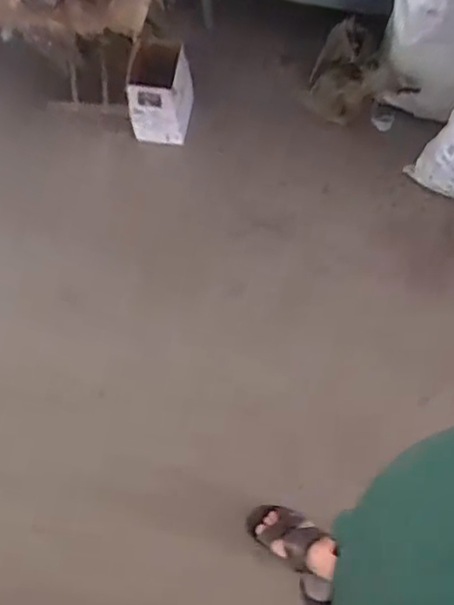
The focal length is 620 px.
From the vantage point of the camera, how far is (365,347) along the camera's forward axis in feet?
6.418

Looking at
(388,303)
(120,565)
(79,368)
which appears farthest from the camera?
(79,368)

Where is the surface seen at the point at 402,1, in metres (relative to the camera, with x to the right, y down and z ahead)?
(0.478, -0.801, 1.773)

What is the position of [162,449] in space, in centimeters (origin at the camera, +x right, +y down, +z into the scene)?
(-21.0, 47.8, 199.0)

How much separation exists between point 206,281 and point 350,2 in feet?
3.967

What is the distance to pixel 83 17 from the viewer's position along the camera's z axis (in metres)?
2.264

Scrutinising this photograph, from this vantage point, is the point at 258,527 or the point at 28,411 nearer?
the point at 258,527

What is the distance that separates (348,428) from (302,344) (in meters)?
0.335

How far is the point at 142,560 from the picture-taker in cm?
168.6

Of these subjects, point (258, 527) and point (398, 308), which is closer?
point (258, 527)

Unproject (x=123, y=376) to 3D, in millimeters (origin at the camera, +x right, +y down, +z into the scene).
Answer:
(-337, 247, 2054)

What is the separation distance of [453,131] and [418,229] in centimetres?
28.4

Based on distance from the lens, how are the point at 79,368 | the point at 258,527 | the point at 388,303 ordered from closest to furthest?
the point at 258,527 → the point at 388,303 → the point at 79,368

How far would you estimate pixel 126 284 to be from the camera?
2077 mm

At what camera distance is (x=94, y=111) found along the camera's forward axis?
228.2cm

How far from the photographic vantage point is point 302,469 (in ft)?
6.584

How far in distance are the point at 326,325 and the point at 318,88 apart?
741 mm

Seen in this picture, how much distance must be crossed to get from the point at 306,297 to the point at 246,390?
0.364 m

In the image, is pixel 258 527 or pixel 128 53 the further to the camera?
pixel 128 53

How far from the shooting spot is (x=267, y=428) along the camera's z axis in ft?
6.601

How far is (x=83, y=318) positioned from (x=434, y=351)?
116.9 cm

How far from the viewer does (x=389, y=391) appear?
2015mm

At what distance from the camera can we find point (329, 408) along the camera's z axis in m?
1.998
